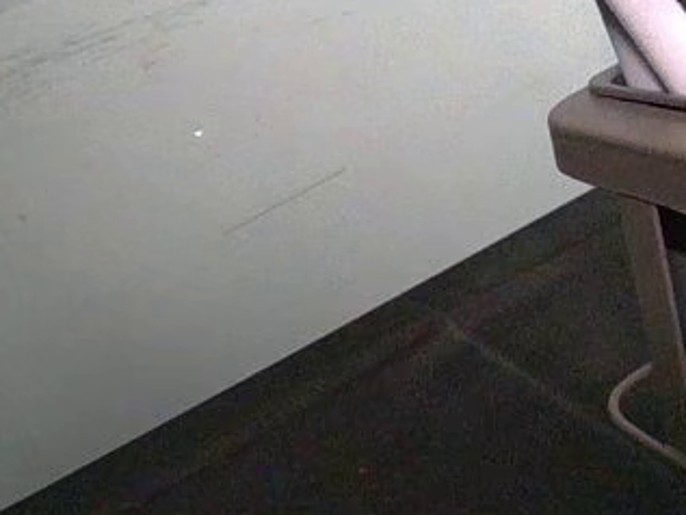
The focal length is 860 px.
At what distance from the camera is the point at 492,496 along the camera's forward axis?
34.4 cm

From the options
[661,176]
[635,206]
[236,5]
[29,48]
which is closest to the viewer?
[661,176]

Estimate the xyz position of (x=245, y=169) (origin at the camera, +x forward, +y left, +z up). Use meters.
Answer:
(0.717, 0.083, 0.074)

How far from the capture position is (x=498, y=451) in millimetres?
361

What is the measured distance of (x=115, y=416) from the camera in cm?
73.2

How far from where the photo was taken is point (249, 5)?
67.6 centimetres

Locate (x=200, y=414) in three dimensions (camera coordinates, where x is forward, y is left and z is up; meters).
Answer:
(0.438, 0.074, -0.081)

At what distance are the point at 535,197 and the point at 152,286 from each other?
15.34 inches

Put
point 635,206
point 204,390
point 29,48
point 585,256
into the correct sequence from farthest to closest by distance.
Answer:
1. point 204,390
2. point 29,48
3. point 585,256
4. point 635,206

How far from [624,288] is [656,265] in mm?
236

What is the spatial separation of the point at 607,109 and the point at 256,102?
541 mm

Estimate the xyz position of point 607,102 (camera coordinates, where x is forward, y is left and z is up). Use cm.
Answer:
(18.8, -5.5, 3.3)

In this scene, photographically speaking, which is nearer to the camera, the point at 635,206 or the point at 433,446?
the point at 635,206

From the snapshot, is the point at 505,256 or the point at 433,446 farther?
the point at 505,256

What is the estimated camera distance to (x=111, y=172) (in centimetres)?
66.5

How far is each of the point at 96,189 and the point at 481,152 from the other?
363mm

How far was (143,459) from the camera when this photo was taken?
422 mm

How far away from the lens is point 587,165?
186mm

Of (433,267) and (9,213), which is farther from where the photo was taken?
(433,267)

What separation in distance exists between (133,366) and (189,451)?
1.073 feet

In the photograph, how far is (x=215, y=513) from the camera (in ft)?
1.24

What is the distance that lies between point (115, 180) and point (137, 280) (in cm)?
8.9

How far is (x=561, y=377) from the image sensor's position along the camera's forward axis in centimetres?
38.3
